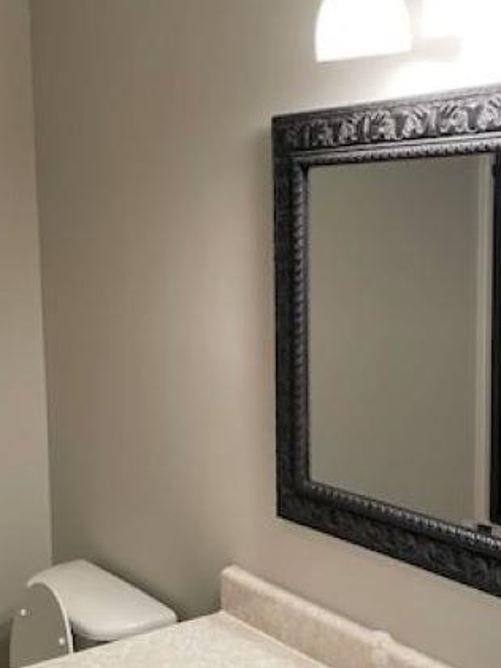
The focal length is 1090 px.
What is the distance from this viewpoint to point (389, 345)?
6.20ft

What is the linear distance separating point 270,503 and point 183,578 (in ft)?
1.34

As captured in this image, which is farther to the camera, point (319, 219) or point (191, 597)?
point (191, 597)

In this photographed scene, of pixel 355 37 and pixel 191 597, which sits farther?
pixel 191 597

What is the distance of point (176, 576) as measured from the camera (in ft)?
8.23

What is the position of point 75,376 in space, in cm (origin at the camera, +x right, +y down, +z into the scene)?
(-46, 11, 287)

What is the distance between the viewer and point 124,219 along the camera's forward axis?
259 centimetres

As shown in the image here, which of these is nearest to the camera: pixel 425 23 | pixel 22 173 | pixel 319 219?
pixel 425 23

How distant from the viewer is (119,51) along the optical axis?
2.56 meters

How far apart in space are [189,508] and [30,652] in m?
0.56

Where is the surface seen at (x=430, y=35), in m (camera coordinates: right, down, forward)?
(0.26, -0.43, 1.64)

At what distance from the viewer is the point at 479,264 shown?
1.70m

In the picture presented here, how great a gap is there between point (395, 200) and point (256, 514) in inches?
29.5

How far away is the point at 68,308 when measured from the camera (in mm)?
2874

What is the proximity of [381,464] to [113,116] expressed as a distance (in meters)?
1.15

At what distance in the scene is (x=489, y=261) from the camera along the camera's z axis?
1680 mm

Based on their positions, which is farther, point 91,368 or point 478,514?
point 91,368

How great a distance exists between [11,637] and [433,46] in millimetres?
1815

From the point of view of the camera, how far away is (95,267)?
8.95 ft

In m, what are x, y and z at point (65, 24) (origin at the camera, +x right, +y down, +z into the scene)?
(-0.46, -0.77, 2.76)

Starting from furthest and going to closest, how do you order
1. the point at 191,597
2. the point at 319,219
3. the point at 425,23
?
the point at 191,597
the point at 319,219
the point at 425,23

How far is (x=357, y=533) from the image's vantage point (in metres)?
1.97

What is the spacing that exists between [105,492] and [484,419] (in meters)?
1.32
